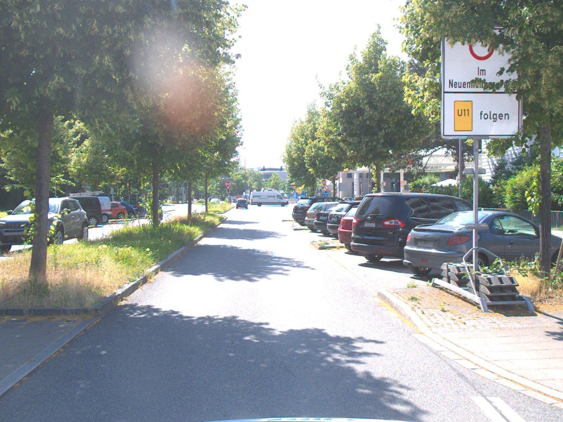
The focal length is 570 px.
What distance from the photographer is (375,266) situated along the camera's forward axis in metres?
12.6

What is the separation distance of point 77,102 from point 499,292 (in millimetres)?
6526

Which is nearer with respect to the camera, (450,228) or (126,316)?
(126,316)

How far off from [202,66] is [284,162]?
33.4m

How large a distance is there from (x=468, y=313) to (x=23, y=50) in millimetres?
6601

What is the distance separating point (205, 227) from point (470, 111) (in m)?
17.1

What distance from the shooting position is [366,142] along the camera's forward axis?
62.6 feet

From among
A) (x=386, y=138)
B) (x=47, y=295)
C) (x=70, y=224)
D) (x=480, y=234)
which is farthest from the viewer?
(x=386, y=138)

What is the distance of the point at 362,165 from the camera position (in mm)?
20879

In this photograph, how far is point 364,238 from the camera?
13722mm

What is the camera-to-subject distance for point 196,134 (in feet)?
62.8

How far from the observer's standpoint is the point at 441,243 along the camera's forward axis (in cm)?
1093

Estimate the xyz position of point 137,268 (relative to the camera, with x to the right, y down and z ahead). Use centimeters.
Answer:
(-260, 100, 1028)

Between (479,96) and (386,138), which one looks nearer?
(479,96)

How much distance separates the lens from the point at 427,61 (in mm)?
8672

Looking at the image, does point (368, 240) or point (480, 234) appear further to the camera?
point (368, 240)

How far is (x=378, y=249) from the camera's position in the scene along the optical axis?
1316 cm

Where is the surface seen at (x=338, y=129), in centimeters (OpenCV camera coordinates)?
(204, -276, 2022)

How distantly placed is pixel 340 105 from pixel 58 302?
1370 cm

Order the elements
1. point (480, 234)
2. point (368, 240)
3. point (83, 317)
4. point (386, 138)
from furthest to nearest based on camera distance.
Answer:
point (386, 138)
point (368, 240)
point (480, 234)
point (83, 317)

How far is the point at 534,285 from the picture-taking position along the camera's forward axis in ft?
27.5

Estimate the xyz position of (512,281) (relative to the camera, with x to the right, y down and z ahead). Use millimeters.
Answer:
(3172, 925, 7796)

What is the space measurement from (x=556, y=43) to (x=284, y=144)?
34.7 m
